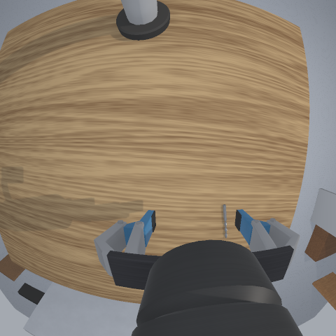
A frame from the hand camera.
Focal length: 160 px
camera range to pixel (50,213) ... 26.3 cm
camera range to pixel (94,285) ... 29.5 cm
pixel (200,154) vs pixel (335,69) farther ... Pixel (335,69)
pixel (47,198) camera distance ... 25.7 cm
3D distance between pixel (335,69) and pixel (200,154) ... 235.6 cm
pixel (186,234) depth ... 26.4 cm
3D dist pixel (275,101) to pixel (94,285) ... 53.8 cm
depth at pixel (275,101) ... 22.2 cm
